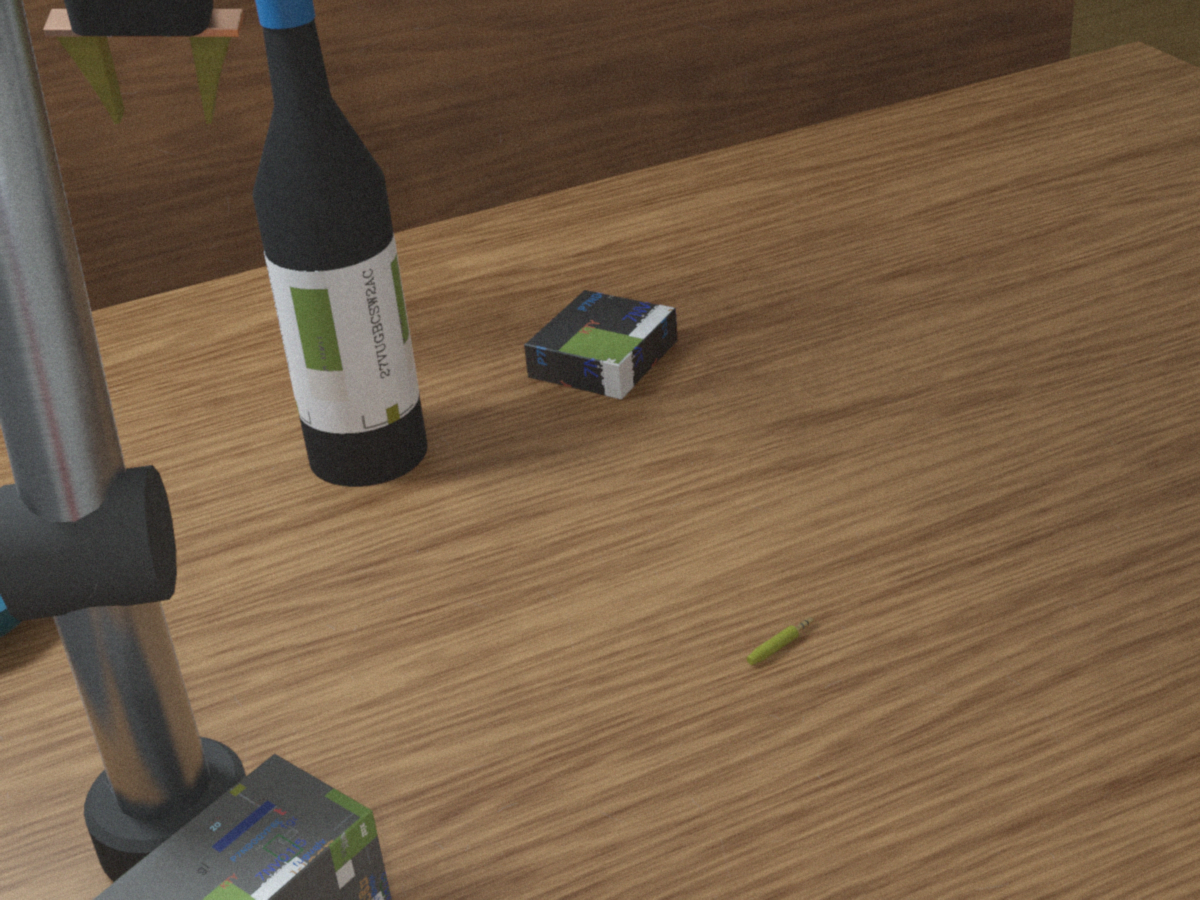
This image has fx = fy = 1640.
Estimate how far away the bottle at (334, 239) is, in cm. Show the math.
Real size ~ 7.3 cm
Endpoints: (264, 251), (392, 230)
Size in the image = sqrt((392 - 264)**2 + (251 - 230)**2) = 130 px
Depth = focal length * real size / size in the image = 1640 * 7.3 / 130 = 92.1 cm
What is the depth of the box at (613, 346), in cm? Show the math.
Real size ~ 8.5 cm
Endpoints: (539, 331), (662, 356)
Size in the image = sqrt((662 - 539)**2 + (356 - 331)**2) = 126 px
Depth = focal length * real size / size in the image = 1640 * 8.5 / 126 = 110.6 cm
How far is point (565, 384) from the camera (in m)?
1.094
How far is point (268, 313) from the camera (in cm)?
121.2
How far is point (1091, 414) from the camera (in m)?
1.021
